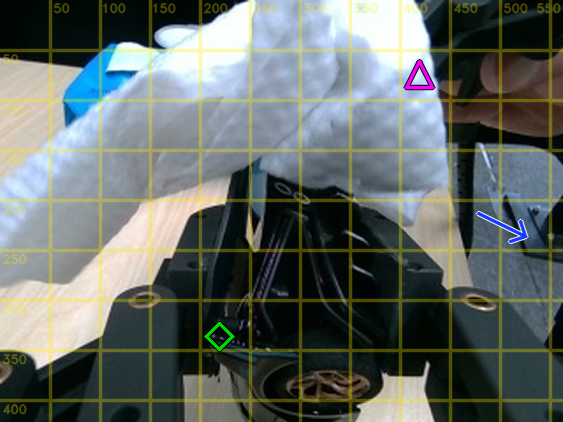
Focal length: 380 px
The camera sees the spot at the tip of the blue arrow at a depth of 1277 mm.
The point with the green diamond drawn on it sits 76 mm from the camera.
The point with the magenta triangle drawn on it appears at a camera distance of 58 mm.
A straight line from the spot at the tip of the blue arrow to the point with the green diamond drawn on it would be 1439 mm long.
